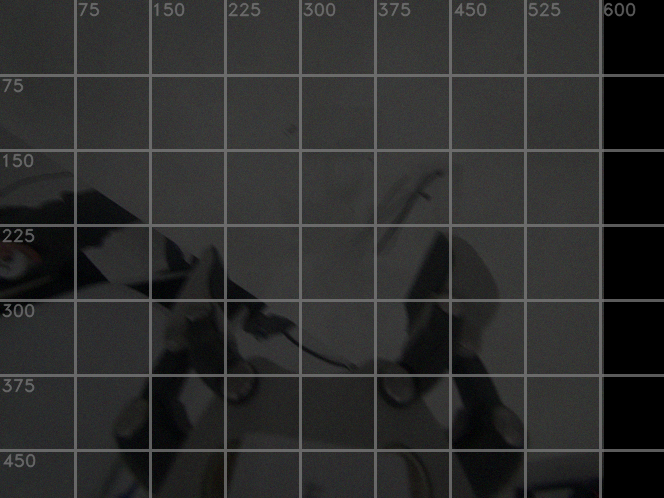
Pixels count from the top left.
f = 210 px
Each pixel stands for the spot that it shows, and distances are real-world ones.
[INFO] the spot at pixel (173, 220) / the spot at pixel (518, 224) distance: 365 mm
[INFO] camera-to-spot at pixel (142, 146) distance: 231 mm
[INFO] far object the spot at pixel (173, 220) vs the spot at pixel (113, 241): the spot at pixel (113, 241)
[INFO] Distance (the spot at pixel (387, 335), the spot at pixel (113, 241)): 1825 mm
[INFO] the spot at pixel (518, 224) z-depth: 179 mm
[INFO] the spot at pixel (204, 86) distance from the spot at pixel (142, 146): 105 mm
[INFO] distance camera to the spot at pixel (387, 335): 259 mm
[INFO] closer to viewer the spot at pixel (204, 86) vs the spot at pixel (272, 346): the spot at pixel (204, 86)
